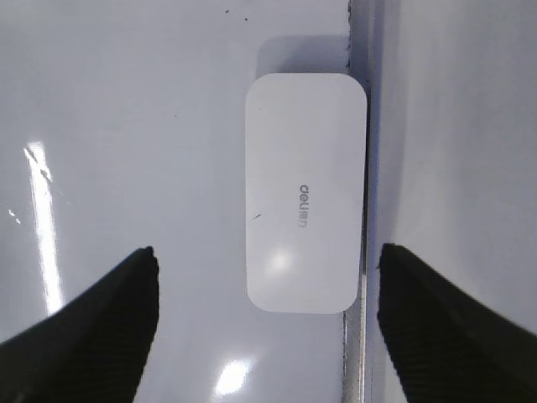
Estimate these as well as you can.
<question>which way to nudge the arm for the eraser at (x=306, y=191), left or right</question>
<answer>right</answer>
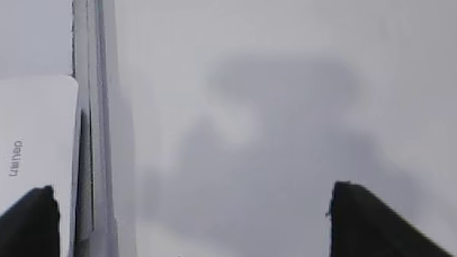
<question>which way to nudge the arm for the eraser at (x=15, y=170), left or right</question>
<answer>left</answer>
